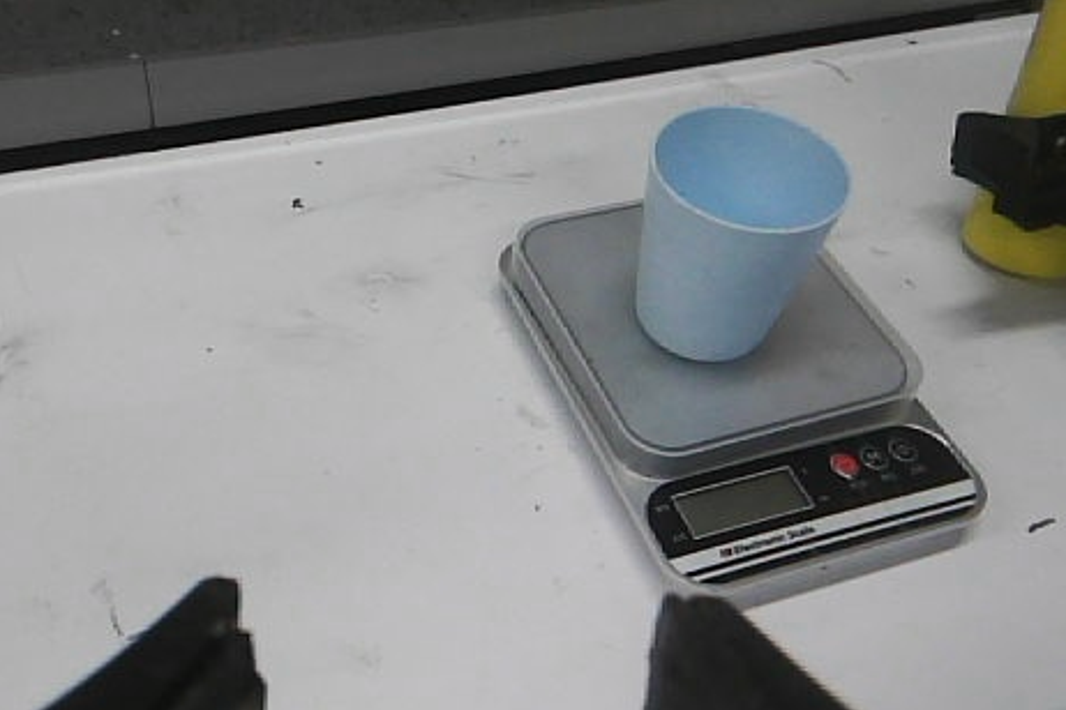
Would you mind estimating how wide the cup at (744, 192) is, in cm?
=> approx. 6.7 centimeters
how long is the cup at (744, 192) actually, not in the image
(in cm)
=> approx. 10.1 centimeters
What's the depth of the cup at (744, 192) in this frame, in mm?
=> approx. 459 millimeters
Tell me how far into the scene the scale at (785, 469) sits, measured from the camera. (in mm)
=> approx. 457 millimeters
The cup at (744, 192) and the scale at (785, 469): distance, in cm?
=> approx. 11.3 centimeters
